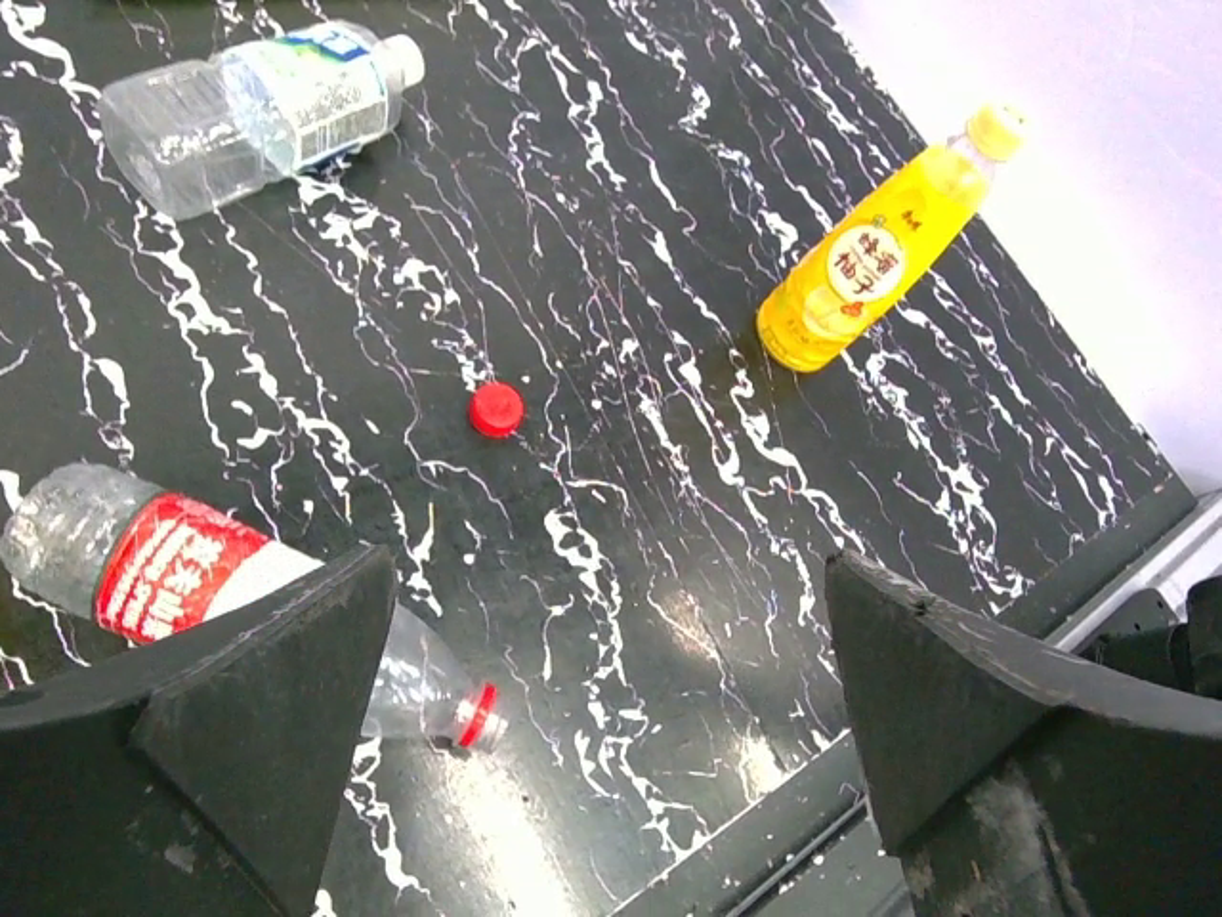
Which would need a smaller patch of clear table to be put down, the bottle at [860, 272] or the red cap at [499, 409]?
the red cap
Which side of the yellow cap at [995, 128] would you tap to send it away from the middle of the picture, right or left?
left
Claim one: the bottle at [860, 272] is longer than the red cap at [499, 409]. Claim two: the bottle at [860, 272] is shorter than the red cap at [499, 409]. Which one can be rejected, claim two or claim one?
claim two
If the image is cropped to the columns between its right edge and the red cap at [499, 409]'s center, is the yellow cap at [995, 128]'s center inside the crop?
yes
In a mirrored copy of the camera image, which side of the bottle at [860, 272] would the red cap at [499, 409] appear on: left or right?
right
